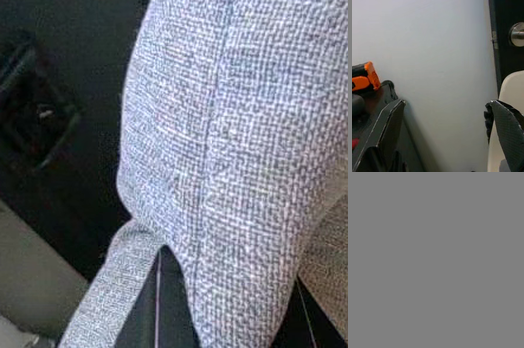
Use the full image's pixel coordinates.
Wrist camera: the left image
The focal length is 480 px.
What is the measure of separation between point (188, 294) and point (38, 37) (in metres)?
0.407

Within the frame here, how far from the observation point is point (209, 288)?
0.071 metres

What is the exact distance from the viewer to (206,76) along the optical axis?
77 millimetres

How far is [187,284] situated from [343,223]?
49 mm

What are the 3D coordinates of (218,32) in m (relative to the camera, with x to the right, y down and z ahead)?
(0.007, -0.022, 0.076)

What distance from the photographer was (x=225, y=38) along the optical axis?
0.247 ft

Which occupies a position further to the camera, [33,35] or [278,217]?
[33,35]

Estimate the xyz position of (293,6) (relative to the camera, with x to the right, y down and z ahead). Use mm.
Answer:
(18, -25, 72)

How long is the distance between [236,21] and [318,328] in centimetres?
4.8

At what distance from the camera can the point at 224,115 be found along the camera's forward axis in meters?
0.074

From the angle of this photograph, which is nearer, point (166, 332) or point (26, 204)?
point (166, 332)

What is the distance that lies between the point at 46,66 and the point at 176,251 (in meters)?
0.395

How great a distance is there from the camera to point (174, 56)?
0.082 m

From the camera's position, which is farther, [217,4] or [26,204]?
[26,204]

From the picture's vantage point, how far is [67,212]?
0.469 m

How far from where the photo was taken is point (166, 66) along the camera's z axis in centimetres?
8.4

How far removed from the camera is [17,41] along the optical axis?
0.410 meters
